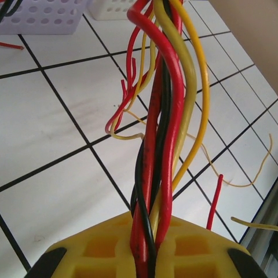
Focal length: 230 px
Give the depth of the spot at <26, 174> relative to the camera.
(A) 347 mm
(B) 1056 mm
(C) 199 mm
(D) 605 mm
(C) 199 mm

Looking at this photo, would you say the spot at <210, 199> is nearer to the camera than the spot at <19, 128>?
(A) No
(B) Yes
(A) No

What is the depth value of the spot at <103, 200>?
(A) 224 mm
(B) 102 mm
(A) 224 mm

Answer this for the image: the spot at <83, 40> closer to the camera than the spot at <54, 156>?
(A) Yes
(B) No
(B) No

